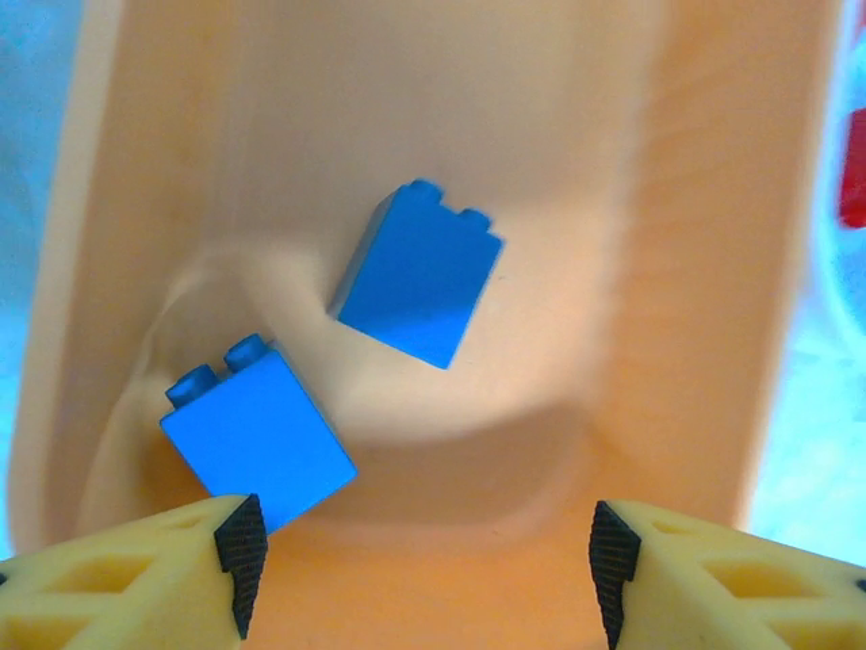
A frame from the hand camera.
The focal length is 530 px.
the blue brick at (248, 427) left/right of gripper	left
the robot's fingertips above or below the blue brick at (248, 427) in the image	below
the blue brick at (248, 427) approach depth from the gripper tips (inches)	1.4
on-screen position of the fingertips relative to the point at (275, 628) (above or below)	above
